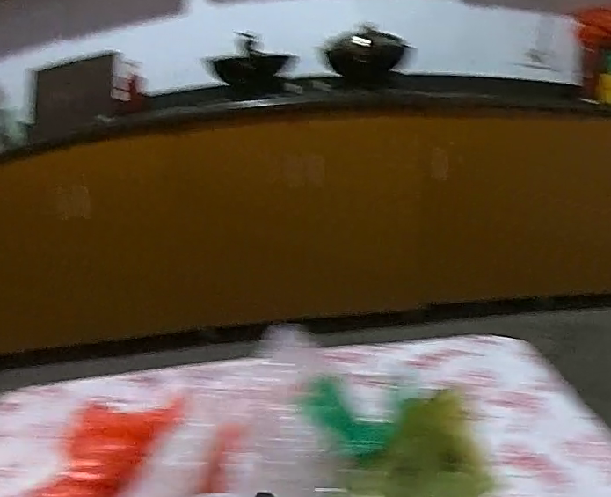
The spot at pixel x=359, y=233 has a depth from the camera of 1.7 m.
The Euclidean distance from the spot at pixel x=265, y=265 to the spot at pixel x=350, y=305 measures 0.3 m.
Relative to the camera, the spot at pixel x=408, y=168 sits at a depth of 1.6 m.
